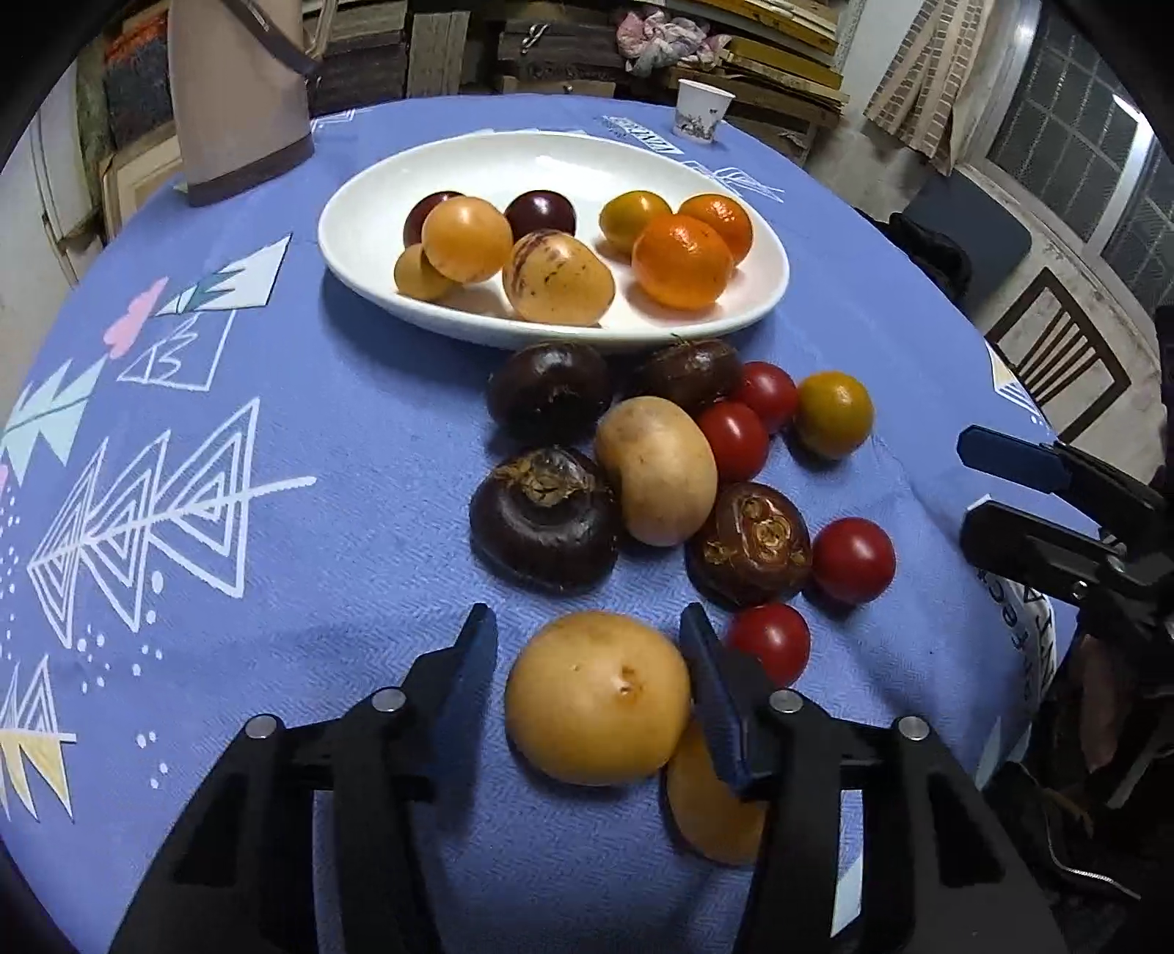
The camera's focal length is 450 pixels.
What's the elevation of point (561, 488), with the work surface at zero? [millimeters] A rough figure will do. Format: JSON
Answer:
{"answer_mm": 20}
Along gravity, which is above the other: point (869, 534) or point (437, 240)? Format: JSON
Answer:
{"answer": "point (437, 240)"}
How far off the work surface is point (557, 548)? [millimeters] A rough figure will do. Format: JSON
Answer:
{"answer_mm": 20}
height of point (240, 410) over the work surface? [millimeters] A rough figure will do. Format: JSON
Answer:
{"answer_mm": 0}
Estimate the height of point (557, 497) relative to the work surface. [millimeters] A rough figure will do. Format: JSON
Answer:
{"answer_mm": 20}
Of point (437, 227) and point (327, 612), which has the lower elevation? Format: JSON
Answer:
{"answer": "point (327, 612)"}
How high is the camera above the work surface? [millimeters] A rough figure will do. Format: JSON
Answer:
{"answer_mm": 131}
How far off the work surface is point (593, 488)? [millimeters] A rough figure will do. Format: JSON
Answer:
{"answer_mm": 21}
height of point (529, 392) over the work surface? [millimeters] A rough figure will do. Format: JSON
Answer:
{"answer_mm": 30}
